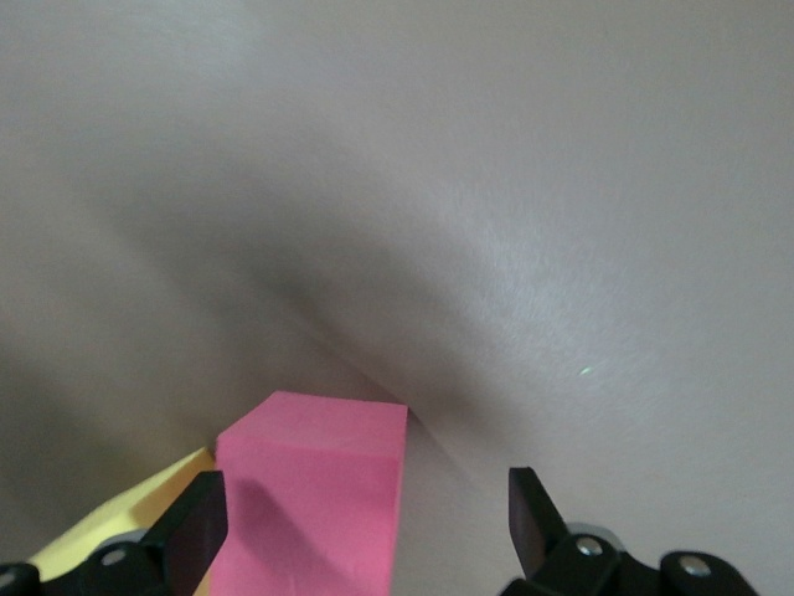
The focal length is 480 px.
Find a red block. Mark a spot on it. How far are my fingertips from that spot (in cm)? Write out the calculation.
Where the fingertips would meet: pixel (368, 475), depth ≈ 16.4 cm
Red block: pixel (316, 498), depth ≈ 15.1 cm
Ahead = object depth - fingertip depth = 15.1 - 16.4 = -1.3 cm
Right of the fingertips ≈ -1.5 cm
Down from the fingertips ≈ 0.3 cm
Distance = √(ahead² + right² + down²) = √((-1.3)² + (-1.5)² + 0.3²) = 2.0 cm
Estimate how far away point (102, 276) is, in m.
0.210
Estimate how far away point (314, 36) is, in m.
0.198
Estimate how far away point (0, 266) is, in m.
0.212
